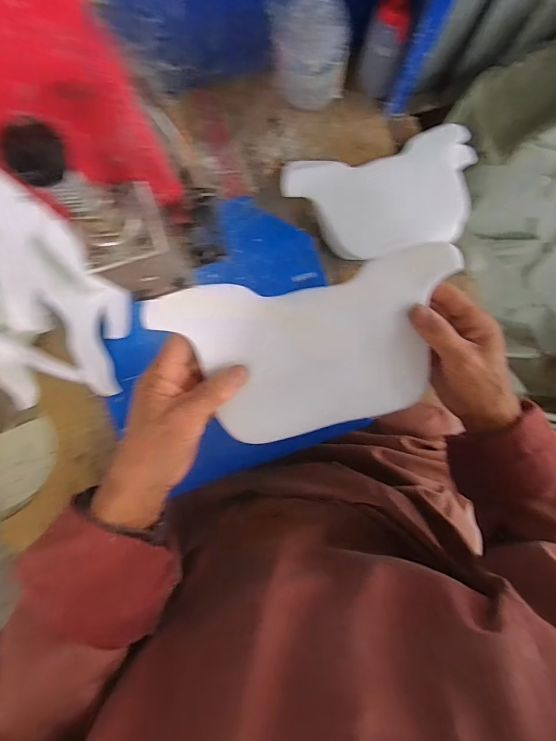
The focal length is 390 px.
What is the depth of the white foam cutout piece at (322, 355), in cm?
32.6
